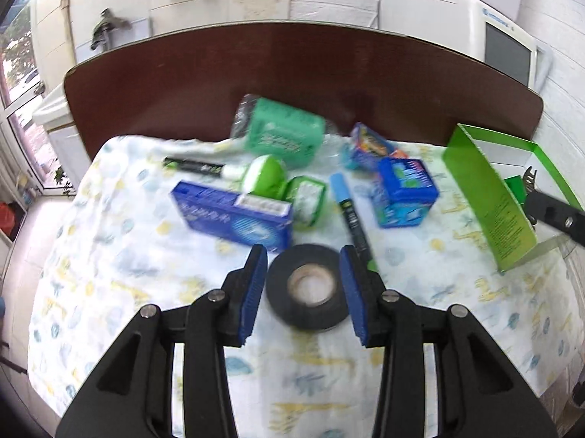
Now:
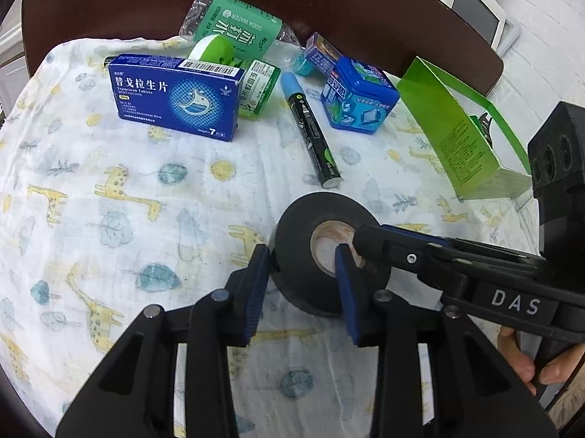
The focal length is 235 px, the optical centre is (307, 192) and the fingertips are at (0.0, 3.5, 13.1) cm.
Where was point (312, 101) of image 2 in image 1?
[361, 201]
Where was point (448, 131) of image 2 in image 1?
[491, 204]
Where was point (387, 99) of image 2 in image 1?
[427, 199]
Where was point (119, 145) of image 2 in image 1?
[192, 256]
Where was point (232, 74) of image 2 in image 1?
[284, 213]
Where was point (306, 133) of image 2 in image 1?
[355, 243]
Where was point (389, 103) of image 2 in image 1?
[430, 201]
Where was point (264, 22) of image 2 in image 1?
[307, 129]
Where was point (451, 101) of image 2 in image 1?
[492, 173]
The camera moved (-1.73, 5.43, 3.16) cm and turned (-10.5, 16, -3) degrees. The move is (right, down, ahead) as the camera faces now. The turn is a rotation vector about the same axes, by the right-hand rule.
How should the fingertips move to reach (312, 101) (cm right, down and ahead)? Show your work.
Same point in image 1: (361, 201)
Lens distortion: too large to triangulate
Depth ≈ 22.3 cm
Right of the camera ≈ 0.5 cm
Down from the camera ≈ -9.1 cm
From the fingertips = (right, down, depth) - fingertips = (0.5, -9.1, 22.3) - (0.0, 3.5, 13.1) = (0.5, -12.6, 9.2) cm
Would the fingertips close on that exact spot? no
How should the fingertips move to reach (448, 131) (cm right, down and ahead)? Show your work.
Same point in image 1: (491, 204)
Lens distortion: too large to triangulate
Depth ≈ 23.9 cm
Right of the camera ≈ 17.0 cm
Down from the camera ≈ -7.4 cm
From the fingertips = (right, down, depth) - fingertips = (17.0, -7.4, 23.9) - (0.0, 3.5, 13.1) = (17.0, -10.9, 10.8) cm
Would the fingertips close on that exact spot? no
